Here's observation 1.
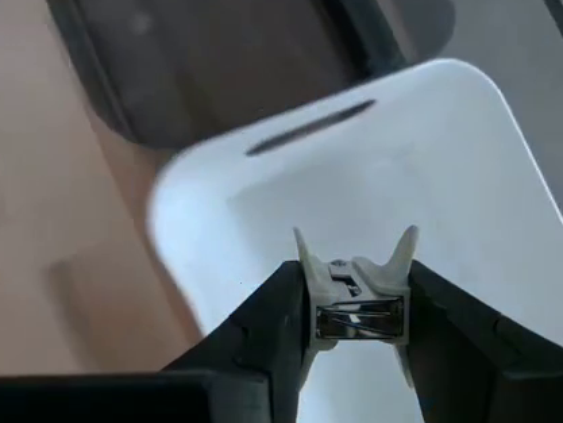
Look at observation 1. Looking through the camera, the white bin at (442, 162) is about 0.212 m away.
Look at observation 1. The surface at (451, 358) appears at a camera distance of 0.070 m.
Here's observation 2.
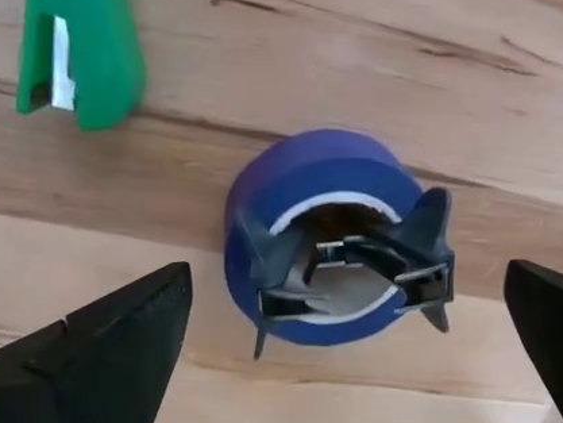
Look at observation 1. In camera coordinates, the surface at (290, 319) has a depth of 0.076 m.
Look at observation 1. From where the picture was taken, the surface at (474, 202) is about 0.196 m away.
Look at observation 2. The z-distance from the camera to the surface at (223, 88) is 0.122 m.
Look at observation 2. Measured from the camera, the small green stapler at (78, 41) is 0.099 m away.
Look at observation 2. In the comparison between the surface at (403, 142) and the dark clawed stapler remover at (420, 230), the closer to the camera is the dark clawed stapler remover at (420, 230).
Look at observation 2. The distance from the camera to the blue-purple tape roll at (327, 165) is 0.109 m.
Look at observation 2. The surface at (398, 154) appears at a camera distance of 0.134 m.
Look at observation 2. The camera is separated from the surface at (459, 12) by 0.116 m.
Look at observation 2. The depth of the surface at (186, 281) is 0.108 m.
